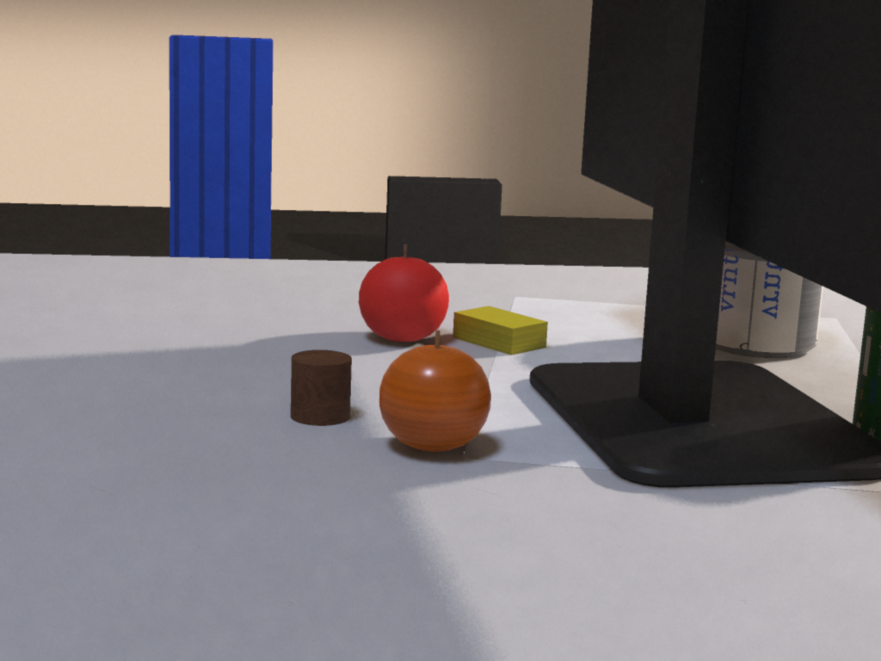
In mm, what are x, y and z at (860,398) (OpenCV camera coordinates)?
(253, 41, 844)

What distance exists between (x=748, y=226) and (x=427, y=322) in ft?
0.967

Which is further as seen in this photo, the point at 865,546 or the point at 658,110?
the point at 658,110

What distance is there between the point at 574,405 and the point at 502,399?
59 millimetres

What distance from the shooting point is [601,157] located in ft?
3.394

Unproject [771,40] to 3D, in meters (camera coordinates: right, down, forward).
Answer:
(0.179, -0.157, 0.757)

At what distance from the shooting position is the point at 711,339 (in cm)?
82.8

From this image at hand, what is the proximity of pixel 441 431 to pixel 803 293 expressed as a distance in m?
0.373

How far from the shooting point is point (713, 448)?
79.1 centimetres

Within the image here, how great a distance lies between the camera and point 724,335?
3.406ft

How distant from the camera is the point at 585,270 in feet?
4.353

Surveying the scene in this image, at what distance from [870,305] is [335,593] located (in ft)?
0.925

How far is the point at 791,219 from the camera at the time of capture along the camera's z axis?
2.414 ft

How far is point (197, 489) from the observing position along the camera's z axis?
72.4 centimetres

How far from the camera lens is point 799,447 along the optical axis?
80.0 cm

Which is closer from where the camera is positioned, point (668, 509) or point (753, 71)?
point (668, 509)

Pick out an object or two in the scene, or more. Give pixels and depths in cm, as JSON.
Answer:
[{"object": "block", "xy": [500, 330], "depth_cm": 101.6}]

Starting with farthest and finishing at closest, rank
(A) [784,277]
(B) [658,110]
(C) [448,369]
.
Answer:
(A) [784,277] → (B) [658,110] → (C) [448,369]
